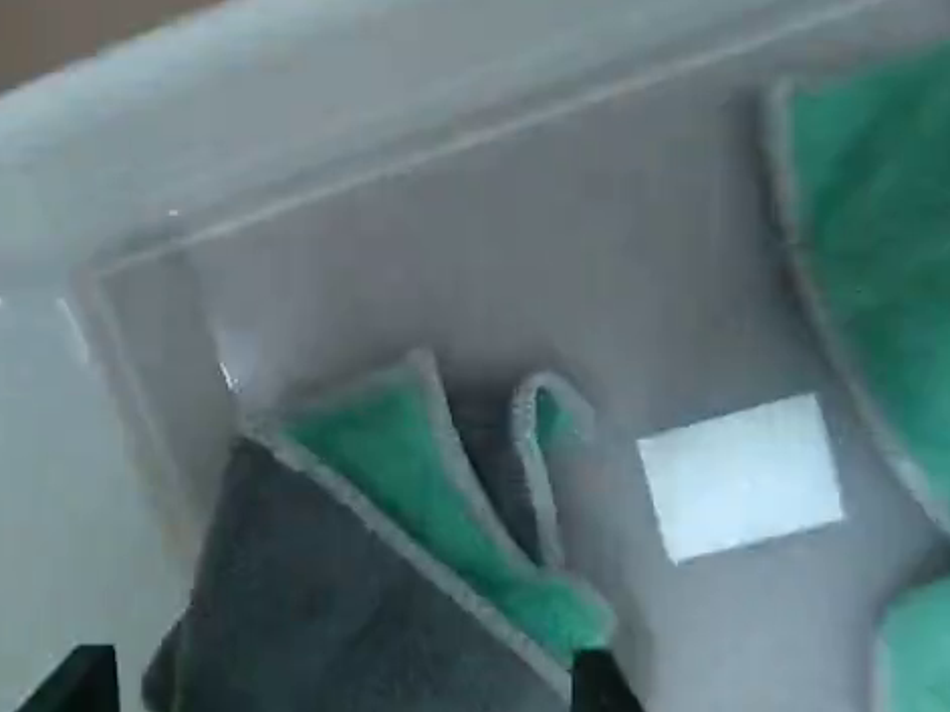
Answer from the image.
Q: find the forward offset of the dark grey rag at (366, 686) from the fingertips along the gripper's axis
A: 0.010 m.
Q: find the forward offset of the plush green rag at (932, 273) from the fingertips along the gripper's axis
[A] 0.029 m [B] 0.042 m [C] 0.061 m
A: B
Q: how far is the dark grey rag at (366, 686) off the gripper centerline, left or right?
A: Right by 0.003 m.
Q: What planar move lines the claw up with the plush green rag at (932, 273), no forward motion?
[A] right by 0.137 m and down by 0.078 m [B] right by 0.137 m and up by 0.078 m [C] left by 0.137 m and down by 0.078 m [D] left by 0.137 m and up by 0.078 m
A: B
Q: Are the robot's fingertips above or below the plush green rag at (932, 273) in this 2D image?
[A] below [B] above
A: A
